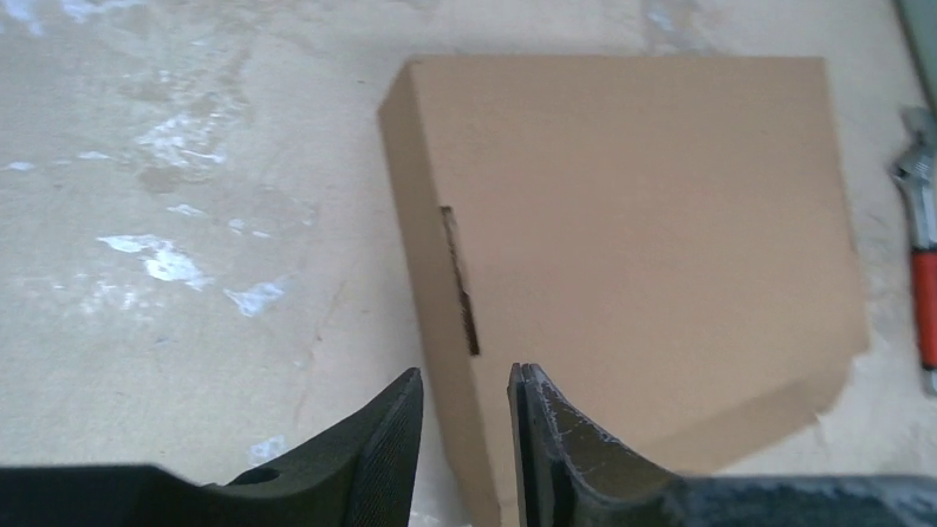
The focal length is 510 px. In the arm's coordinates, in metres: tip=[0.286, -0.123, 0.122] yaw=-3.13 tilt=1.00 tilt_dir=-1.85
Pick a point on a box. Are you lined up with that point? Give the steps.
Box: pixel (620, 192)
Where the gripper would land, going straight down: (389, 356)
Offset right in the picture ≈ 0.089 m
Offset up in the picture ≈ 0.076 m
Picture right, in the arm's axes = (cos(yaw), sin(yaw)) = (cos(-3.13), sin(-3.13)) = (-1.000, -0.012)
Picture up, in the arm's axes = (-sin(yaw), cos(yaw)) = (0.012, -1.000)
Move = offset right · picture right + offset up · picture up = 0.089 · (-1.000, -0.012) + 0.076 · (0.012, -1.000) = (-0.088, -0.077) m
Target = tip + move = (0.286, -0.123) + (-0.088, -0.077) = (0.198, -0.200) m
Distance to move = √((-0.088)² + (-0.077)²) = 0.117 m
Lined up (within 0.02 m)? 0.117 ≥ 0.02, so no
